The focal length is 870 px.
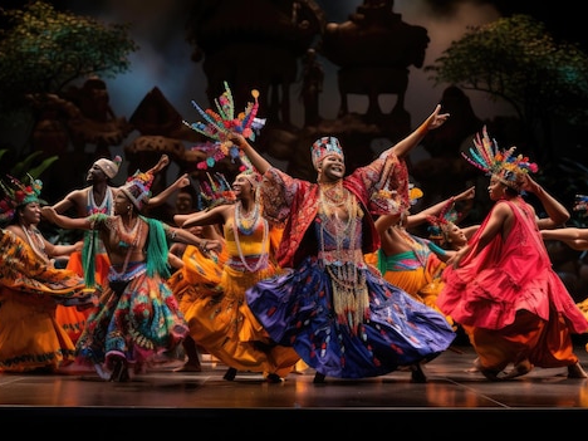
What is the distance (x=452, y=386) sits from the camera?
15.7 ft

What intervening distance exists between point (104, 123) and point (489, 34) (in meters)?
5.74

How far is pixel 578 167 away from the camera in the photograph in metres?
11.4

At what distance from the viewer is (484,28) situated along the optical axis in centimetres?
1273

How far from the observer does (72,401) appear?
13.2 ft

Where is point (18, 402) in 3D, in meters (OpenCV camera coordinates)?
(-1.24, 0.82, 3.97)

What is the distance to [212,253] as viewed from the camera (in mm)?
5672

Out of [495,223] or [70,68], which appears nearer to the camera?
[495,223]

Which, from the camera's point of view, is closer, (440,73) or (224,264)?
(224,264)

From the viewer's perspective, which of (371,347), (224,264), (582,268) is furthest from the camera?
(582,268)

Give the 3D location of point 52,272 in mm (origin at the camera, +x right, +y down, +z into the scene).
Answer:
(-1633, 348, 5939)

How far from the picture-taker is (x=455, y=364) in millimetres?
6572

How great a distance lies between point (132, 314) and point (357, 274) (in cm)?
132

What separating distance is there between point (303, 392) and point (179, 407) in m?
0.92

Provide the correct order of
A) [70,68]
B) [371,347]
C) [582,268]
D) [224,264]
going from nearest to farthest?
1. [371,347]
2. [224,264]
3. [582,268]
4. [70,68]

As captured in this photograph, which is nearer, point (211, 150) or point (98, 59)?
point (211, 150)

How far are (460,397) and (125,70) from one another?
31.9 feet

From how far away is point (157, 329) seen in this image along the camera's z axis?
5.04 meters

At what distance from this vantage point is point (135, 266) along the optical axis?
5175mm

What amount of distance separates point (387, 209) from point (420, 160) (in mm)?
7869

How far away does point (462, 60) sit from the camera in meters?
12.7

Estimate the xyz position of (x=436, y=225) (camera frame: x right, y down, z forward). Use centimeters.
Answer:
(117, 4, 712)

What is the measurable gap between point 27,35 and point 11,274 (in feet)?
24.7
